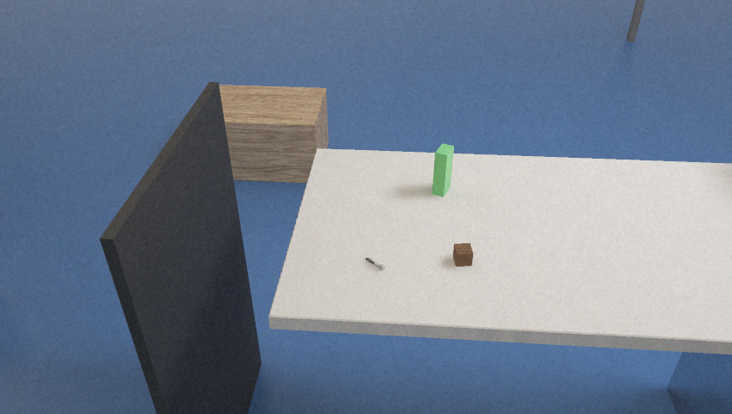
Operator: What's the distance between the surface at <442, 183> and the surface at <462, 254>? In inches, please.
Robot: Around 8.3 inches
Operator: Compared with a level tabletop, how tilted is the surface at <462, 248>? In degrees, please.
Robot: Around 0°
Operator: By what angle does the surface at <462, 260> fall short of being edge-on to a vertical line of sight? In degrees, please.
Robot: Around 0°
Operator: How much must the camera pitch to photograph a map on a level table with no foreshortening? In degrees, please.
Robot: Around 55°
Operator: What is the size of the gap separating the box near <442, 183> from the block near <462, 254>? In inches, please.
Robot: Around 7.1 inches
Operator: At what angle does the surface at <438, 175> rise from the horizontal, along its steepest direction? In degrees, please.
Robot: Around 90°
